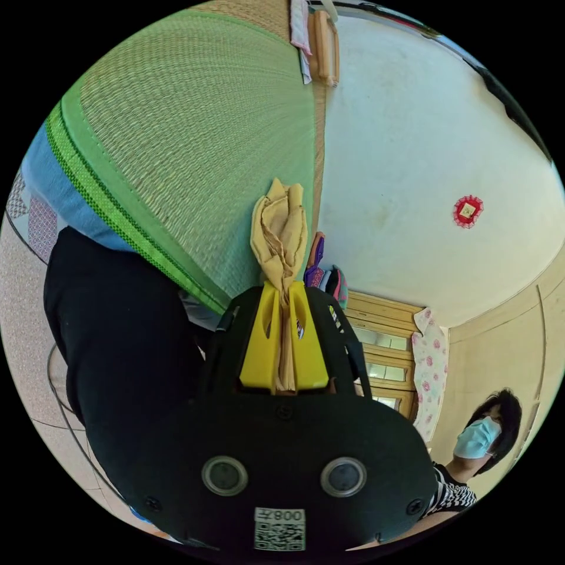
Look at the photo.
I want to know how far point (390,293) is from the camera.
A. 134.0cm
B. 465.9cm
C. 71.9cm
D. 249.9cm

D

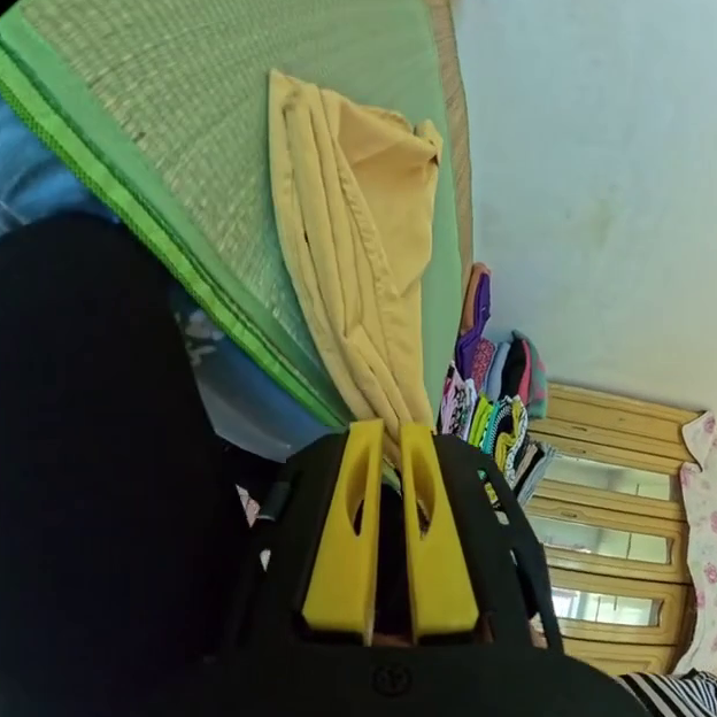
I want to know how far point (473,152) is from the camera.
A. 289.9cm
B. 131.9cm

B

